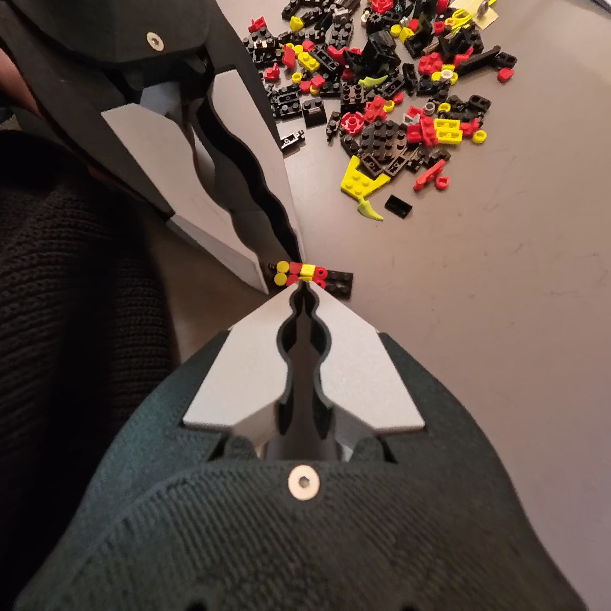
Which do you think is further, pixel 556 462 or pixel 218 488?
pixel 556 462

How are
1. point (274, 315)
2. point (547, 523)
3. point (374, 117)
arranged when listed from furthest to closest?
1. point (374, 117)
2. point (547, 523)
3. point (274, 315)

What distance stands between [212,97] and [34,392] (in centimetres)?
14.7

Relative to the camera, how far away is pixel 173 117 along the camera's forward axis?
0.429 feet

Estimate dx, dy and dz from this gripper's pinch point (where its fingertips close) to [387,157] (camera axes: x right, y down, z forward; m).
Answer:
(0.055, -0.086, 0.021)

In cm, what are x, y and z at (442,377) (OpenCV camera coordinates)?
(7.9, 4.1, 14.8)

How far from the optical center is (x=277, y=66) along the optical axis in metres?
0.194

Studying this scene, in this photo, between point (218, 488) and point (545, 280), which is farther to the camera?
point (545, 280)

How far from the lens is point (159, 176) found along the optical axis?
0.107 m

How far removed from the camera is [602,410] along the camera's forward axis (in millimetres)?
136

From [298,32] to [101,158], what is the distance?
0.697 feet

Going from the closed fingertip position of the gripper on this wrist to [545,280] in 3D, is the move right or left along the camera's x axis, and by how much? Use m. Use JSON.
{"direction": "right", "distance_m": 0.142}

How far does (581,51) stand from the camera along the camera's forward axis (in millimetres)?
177

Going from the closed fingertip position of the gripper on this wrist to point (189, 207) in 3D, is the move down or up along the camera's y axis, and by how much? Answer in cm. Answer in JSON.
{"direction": "up", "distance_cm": 3.0}

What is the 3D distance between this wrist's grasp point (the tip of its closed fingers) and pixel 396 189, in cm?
9.1

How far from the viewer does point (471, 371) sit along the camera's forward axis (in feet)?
0.481

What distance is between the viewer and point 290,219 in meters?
0.147

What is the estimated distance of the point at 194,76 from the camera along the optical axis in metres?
0.117

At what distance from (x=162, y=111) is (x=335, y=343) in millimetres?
138

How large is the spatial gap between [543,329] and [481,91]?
0.551 feet

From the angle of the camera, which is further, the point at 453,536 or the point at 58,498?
the point at 58,498

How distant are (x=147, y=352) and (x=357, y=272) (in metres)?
0.136

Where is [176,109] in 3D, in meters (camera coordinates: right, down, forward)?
(-0.065, -0.099, 0.130)

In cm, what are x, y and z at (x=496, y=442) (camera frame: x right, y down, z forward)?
(10.3, 7.4, 13.8)

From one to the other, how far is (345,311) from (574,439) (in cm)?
14.5

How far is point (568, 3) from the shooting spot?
0.609 feet

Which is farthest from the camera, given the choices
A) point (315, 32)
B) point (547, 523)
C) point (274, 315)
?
point (315, 32)
